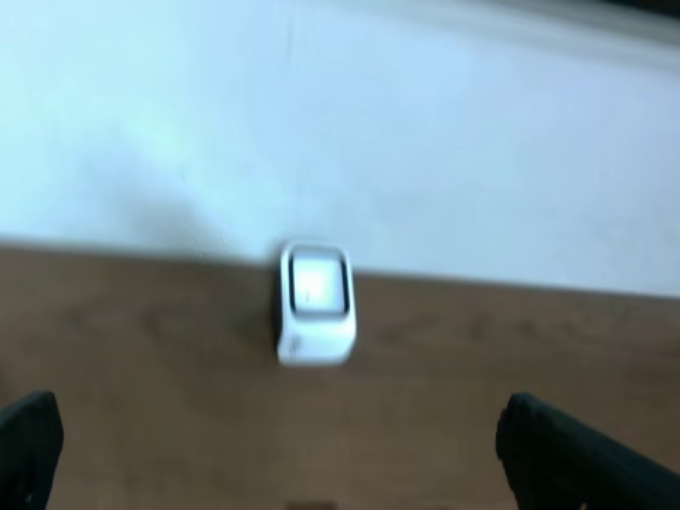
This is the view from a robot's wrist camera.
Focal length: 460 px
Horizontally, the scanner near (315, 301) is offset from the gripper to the right.
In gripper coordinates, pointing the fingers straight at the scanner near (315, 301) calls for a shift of 4.3 cm right and 20.5 cm down.
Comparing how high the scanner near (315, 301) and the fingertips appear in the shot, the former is higher.
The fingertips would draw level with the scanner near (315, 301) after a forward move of 37.9 cm.
